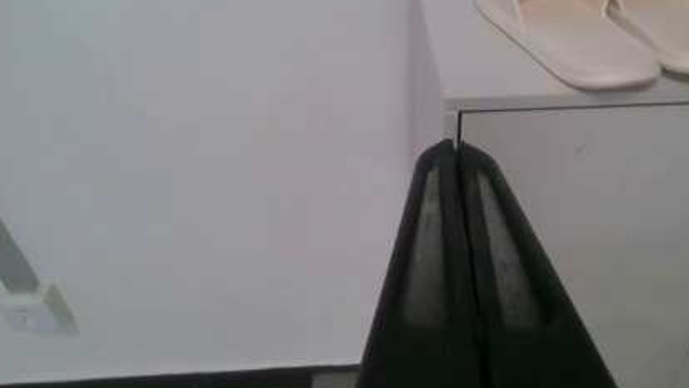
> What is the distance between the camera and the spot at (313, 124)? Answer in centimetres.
57.6
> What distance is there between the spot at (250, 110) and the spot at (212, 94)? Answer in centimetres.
4.0
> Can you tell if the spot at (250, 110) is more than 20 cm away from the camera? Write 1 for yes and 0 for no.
1
